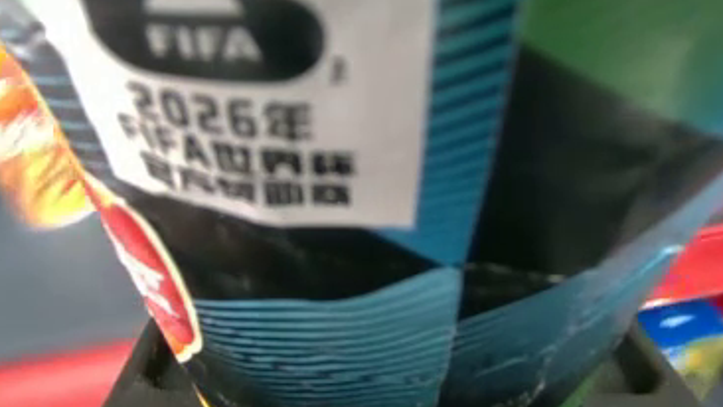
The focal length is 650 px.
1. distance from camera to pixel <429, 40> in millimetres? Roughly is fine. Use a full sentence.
Along the camera's viewing axis, pixel <429, 40> is 36 millimeters out.
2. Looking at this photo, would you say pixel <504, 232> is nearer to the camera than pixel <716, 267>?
yes
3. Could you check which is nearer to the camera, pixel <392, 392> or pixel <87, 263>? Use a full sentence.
Of the two, pixel <392, 392> and pixel <87, 263>, the one nearest the camera is pixel <392, 392>.
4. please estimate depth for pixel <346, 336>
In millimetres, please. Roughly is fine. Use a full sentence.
The photo places pixel <346, 336> at a depth of 54 millimeters.
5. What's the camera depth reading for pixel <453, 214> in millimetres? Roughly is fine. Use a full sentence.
Pixel <453, 214> appears at a camera distance of 45 millimeters.
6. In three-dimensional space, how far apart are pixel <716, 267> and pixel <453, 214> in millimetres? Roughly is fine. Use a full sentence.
The 3D distance between pixel <716, 267> and pixel <453, 214> comes to 380 millimeters.
